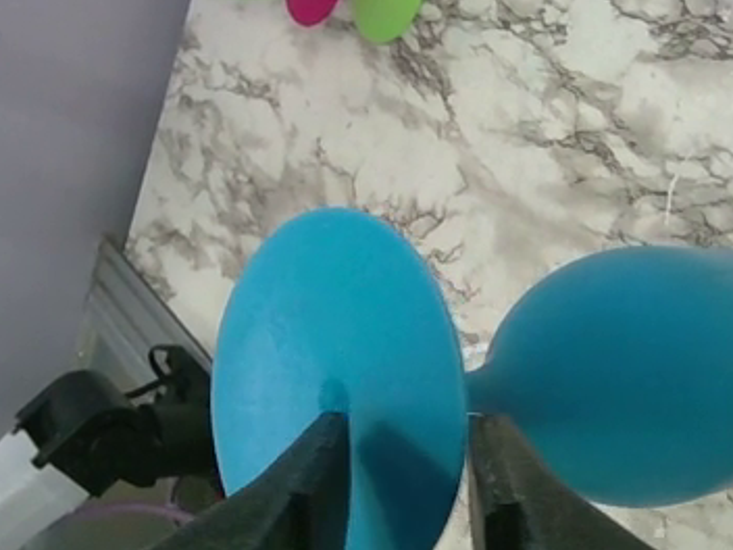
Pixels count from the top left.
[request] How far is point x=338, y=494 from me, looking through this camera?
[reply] Around 122mm.
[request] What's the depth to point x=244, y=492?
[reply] Around 104mm.
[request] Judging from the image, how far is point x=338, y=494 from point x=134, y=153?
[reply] Around 797mm.
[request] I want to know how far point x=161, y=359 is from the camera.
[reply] Around 775mm.
